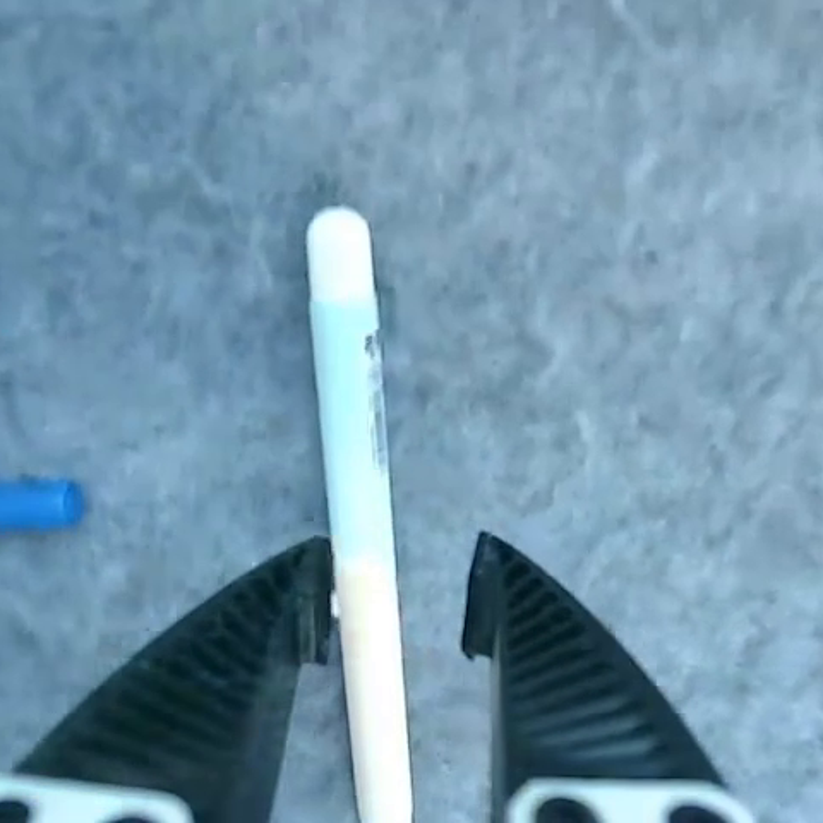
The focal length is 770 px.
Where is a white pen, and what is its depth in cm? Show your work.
Location: (343, 345)
Opposite edges: (330, 517), (392, 513)
Size in pixels = √((392 − 330)² + (517 − 513)²) = 62 px
Real size ≈ 1.2 cm
Distance = focal length × real size / size in pixels = 770 × 1.2 / 62 = 14.9 cm
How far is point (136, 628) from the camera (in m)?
0.17
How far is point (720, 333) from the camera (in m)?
0.14
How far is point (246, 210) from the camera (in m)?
0.14
